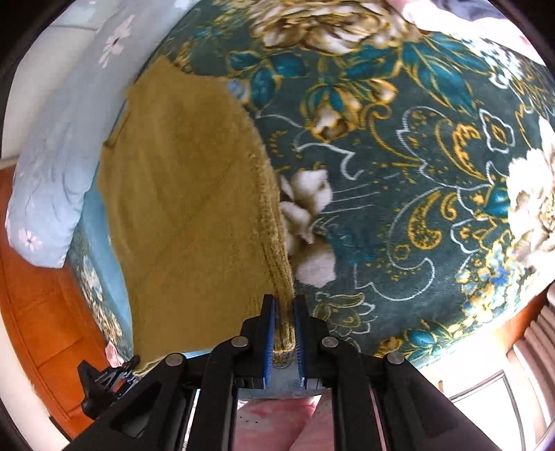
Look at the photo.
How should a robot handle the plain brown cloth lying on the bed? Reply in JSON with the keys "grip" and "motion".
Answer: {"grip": "pinch an edge or corner of the fabric", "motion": "lift slowly and avoid snagging the cloth"}
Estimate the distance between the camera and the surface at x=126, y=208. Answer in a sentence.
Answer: From the viewpoint of this photo, the surface at x=126, y=208 is 24.7 centimeters away.
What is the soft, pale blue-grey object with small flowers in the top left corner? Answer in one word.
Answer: Pillow
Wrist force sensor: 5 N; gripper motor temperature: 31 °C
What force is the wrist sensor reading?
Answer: The wrist force sensor is reading 5 N.
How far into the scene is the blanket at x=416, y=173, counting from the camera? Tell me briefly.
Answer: The blanket at x=416, y=173 is at a depth of 15.7 centimeters.
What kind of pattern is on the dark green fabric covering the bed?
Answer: Flowers, leaves and paisley swirls
